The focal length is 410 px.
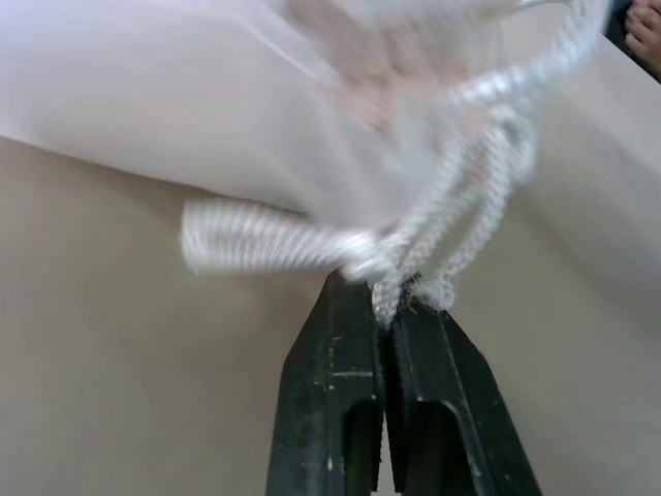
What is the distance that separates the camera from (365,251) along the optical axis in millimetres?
79

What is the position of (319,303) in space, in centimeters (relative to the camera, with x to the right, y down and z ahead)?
(-0.2, 1.0, 7.5)

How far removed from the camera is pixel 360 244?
0.261ft

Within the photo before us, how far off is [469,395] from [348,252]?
0.034 metres

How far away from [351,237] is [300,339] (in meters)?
0.023

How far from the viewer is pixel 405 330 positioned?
0.223 feet

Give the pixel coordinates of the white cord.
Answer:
(465, 197)

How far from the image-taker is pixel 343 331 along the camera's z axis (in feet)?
0.221

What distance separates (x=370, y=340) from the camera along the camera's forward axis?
0.213ft

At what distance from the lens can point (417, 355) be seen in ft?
0.209

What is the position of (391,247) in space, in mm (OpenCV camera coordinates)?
(12, 0, 79)

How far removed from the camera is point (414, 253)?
7.9 cm

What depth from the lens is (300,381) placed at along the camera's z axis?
2.44 inches

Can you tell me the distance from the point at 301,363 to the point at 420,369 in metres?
0.019
